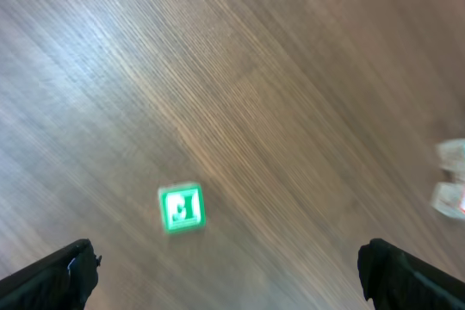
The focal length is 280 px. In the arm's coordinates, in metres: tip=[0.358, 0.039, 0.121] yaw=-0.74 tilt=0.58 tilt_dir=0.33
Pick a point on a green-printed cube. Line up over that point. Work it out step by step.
Green-printed cube: pixel (181, 197)
Where the gripper would land: (185, 209)
Error right in the picture ≈ -0.002 m
Error up in the picture ≈ 0.009 m
Picture right, in the arm's axes = (cos(yaw), sin(yaw)) = (cos(-0.74), sin(-0.74)) = (0.738, -0.674)
Picture up, in the arm's axes = (-sin(yaw), cos(yaw)) = (0.674, 0.738)
Move = error right × picture right + error up × picture up = -0.002 × (0.738, -0.674) + 0.009 × (0.674, 0.738) = (0.005, 0.008) m
Target = tip + move = (0.358, 0.039) + (0.005, 0.008) = (0.363, 0.047) m
Length of the move = √(0.005² + 0.008²) = 0.009 m
Lined up already (within 0.02 m)? 0.009 < 0.02, so yes
